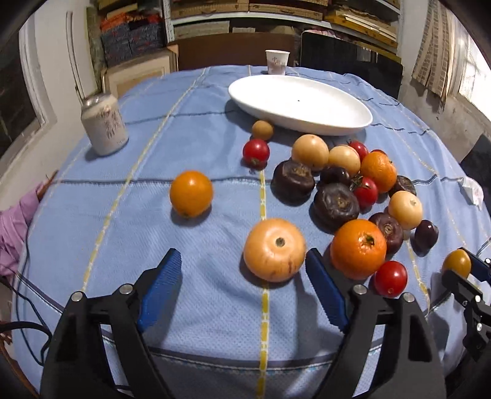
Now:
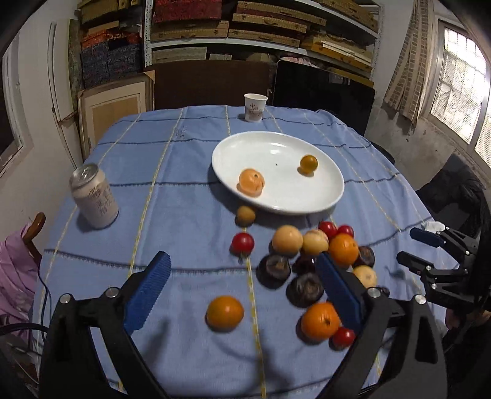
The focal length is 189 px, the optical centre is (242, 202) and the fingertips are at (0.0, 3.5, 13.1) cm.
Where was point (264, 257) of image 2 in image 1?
[281, 163]
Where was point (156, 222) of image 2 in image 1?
[164, 143]
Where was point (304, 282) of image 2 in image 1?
[333, 194]
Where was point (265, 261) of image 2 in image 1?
[281, 166]
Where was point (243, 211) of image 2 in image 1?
[259, 124]
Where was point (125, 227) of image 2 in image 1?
[131, 151]
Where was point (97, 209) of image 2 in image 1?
[104, 131]
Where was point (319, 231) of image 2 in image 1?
[348, 147]
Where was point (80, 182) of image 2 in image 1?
[90, 104]
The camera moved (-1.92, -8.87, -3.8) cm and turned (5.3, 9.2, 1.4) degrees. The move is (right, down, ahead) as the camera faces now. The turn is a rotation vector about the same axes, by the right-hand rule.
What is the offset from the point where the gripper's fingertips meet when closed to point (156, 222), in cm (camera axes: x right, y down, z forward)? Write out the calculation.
Match in image 1: (164, 143)
Lens distortion: too large to triangulate
Depth by eye: about 26.3 cm
Right of the camera: about -13.0 cm
Down from the camera: about 3.1 cm
Offset = (right, down, depth) - fingertips = (-13.0, 3.1, 26.3) - (0.0, 3.5, 13.1) = (-13.0, -0.4, 13.2) cm
Between the fingers? no
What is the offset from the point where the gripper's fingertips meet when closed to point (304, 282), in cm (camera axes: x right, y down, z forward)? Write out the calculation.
Match in image 1: (333, 194)
Lens distortion: too large to triangulate
Depth by eye: about 20.0 cm
Right of the camera: about 7.2 cm
Down from the camera: about 9.4 cm
Offset = (right, down, depth) - fingertips = (7.2, 9.4, 20.0) - (0.0, 3.5, 13.1) = (7.2, 5.9, 6.9) cm
Between the fingers? no
